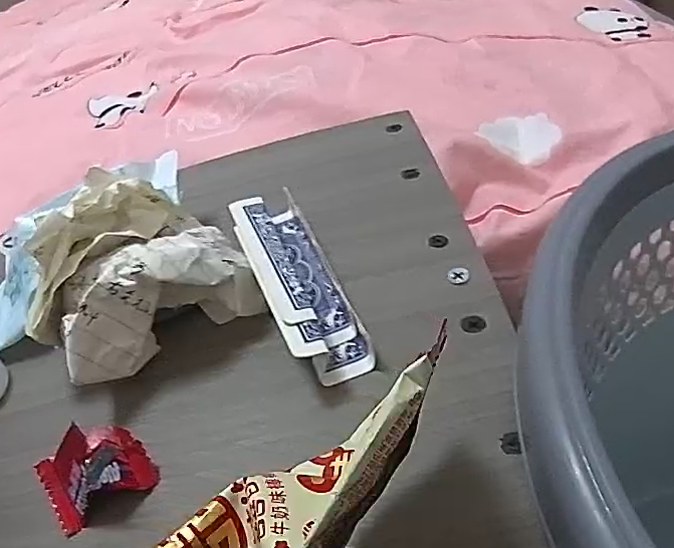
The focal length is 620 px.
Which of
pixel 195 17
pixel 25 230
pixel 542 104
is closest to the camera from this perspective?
pixel 25 230

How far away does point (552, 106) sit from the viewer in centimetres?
45.5

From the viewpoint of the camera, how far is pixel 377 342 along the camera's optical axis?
205mm

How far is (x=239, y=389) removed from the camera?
0.660ft

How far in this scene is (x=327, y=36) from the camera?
21.85 inches

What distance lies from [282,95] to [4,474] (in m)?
0.38

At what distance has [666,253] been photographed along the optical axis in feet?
0.79

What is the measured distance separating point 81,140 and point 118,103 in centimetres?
7.1

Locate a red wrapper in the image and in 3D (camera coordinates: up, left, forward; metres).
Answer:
(94, 479), at (-0.059, 0.072, 0.166)

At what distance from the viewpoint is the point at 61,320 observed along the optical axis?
20.8cm

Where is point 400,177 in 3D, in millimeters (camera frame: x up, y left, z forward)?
(44, -28, 275)

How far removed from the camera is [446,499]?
0.16m

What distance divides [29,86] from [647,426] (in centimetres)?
93.4

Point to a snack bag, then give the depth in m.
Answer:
(283, 513), 0.116 m

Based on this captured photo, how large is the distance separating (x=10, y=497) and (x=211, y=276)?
0.11 metres

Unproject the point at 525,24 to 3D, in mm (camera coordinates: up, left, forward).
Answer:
(280, -204, 615)

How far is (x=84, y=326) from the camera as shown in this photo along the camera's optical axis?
0.19 m

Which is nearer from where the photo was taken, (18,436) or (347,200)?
(18,436)

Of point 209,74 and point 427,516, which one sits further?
point 209,74
